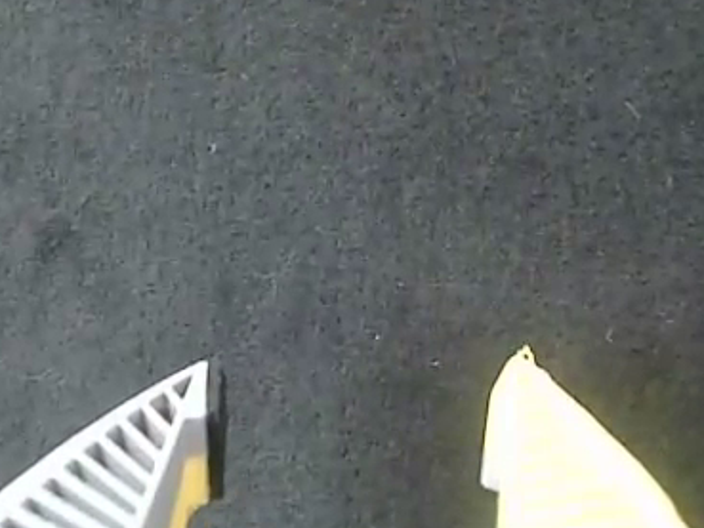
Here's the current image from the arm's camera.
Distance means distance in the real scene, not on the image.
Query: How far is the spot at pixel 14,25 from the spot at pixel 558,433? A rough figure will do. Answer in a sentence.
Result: The real-world distance between the spot at pixel 14,25 and the spot at pixel 558,433 is approximately 17 cm.
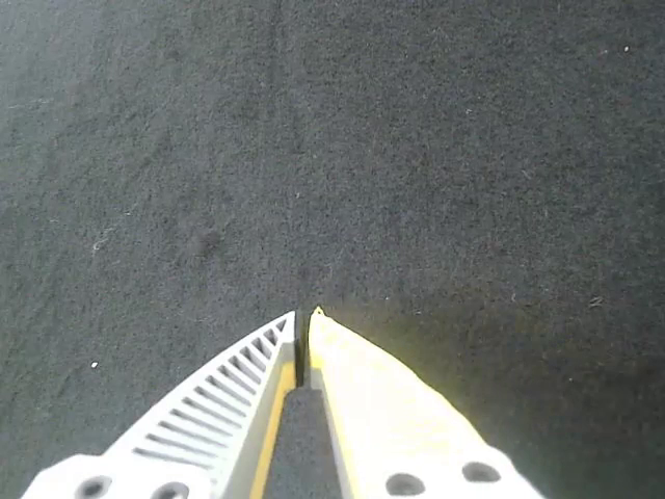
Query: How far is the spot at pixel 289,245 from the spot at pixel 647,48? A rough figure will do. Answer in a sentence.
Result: The real-world distance between the spot at pixel 289,245 and the spot at pixel 647,48 is approximately 16 cm.
